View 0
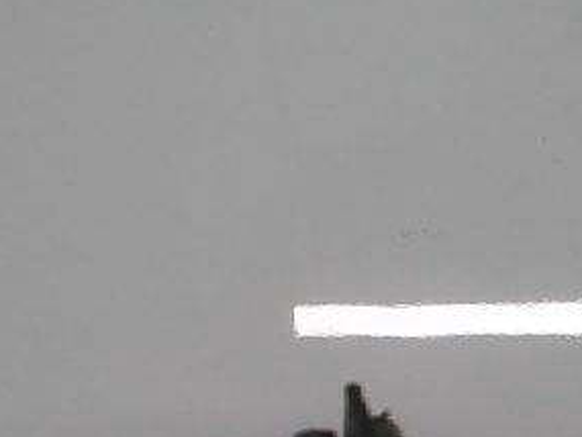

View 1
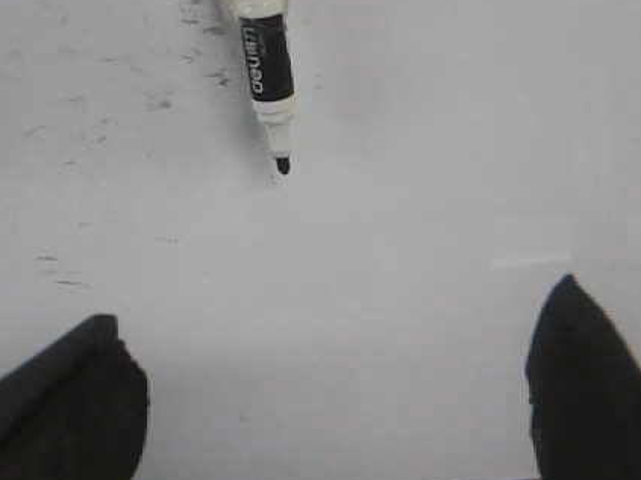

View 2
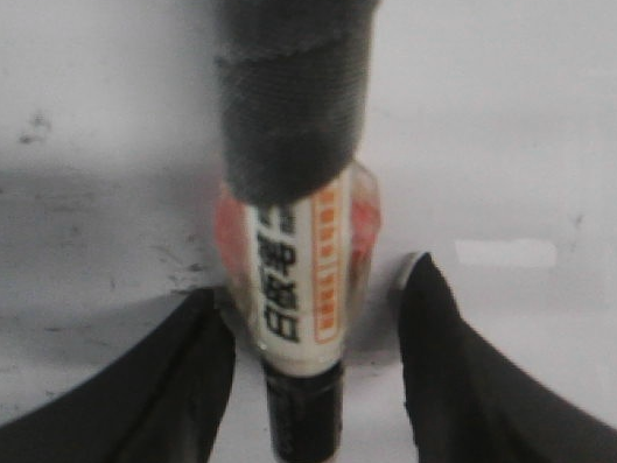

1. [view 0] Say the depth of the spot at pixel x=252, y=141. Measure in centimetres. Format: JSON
{"answer_cm": 33.0}
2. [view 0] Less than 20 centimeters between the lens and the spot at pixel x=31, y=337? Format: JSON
{"answer": false}
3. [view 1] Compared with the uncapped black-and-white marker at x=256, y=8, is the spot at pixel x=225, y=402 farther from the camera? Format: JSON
{"answer": true}
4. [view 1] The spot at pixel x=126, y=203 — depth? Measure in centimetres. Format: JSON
{"answer_cm": 28.3}
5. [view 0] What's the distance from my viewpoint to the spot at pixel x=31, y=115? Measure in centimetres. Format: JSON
{"answer_cm": 33.9}
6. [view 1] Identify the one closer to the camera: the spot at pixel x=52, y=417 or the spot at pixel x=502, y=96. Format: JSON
{"answer": "spot at pixel x=52, y=417"}
